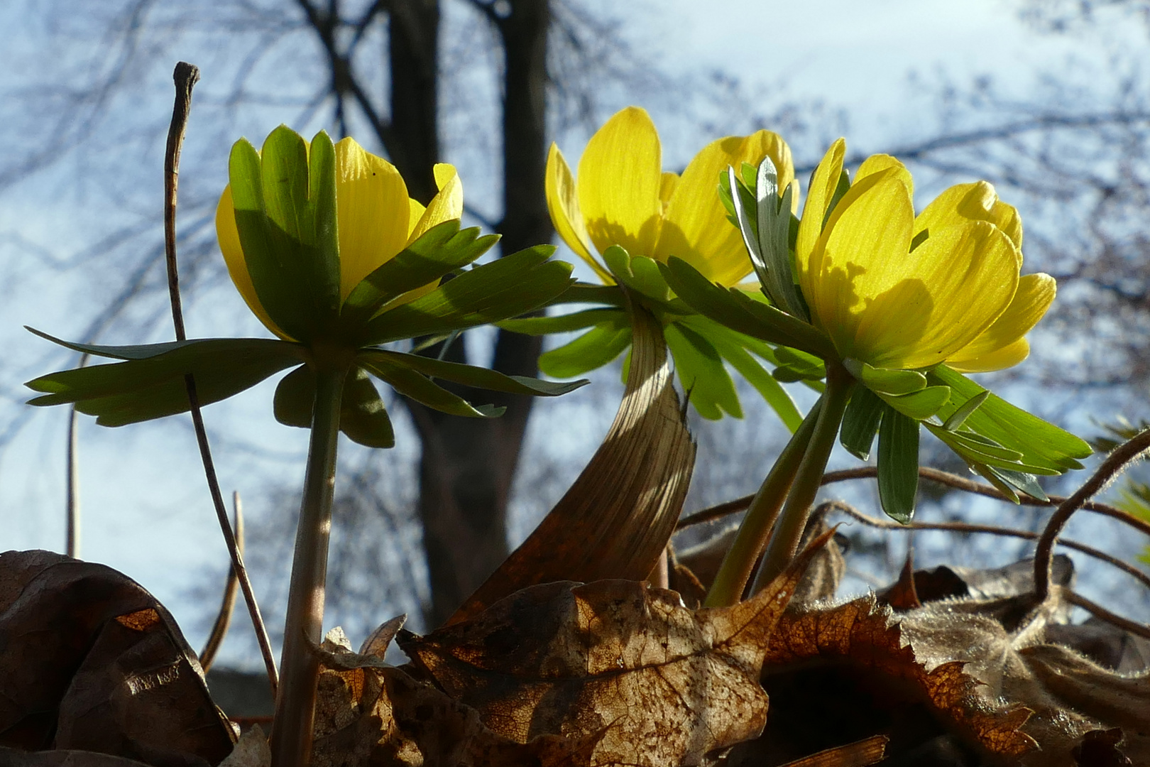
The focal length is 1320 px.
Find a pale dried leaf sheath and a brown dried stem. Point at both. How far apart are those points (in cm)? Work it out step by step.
Pale dried leaf sheath: at (613, 488), depth ≈ 14.6 cm
Brown dried stem: at (177, 319), depth ≈ 15.5 cm
Difference across the image ≈ 5.4 cm
Depth difference = 15.5 − 14.6 = 0.9 cm
Total distance = √(difference across the image² + depth difference²) = √(5.4² + 0.9²) = 5.5 cm
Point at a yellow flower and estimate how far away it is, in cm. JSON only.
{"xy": [916, 270], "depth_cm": 14.2}
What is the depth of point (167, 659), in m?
0.141
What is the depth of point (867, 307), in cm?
14.5
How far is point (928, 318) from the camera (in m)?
0.143
